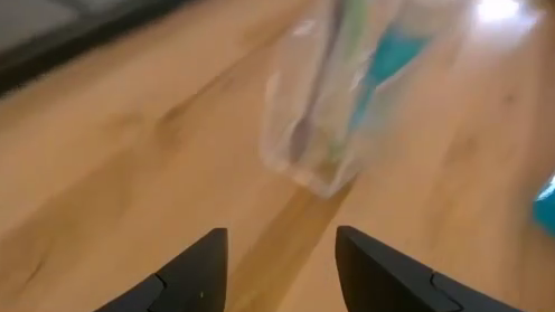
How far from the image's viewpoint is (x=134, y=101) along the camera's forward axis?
251mm

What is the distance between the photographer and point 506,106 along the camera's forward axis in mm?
314

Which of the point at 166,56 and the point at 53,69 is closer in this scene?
the point at 53,69

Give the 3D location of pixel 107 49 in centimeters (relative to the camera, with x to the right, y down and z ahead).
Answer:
(-13.8, -8.6, 28.8)

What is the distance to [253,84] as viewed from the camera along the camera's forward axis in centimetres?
28.5

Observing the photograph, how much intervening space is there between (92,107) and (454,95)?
28.5cm

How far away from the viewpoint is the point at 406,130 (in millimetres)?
274

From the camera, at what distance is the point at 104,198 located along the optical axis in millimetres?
193

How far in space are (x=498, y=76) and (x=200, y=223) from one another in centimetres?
30.9

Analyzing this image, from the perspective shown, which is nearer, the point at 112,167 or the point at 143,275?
the point at 143,275

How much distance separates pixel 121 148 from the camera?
0.22 m

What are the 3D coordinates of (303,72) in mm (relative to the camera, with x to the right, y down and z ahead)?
(21, -70, 309)

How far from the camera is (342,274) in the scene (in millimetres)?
99

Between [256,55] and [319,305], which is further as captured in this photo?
[256,55]

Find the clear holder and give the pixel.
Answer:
(341, 92)

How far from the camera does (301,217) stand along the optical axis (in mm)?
205

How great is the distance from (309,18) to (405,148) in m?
0.19

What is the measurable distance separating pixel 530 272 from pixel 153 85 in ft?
0.87
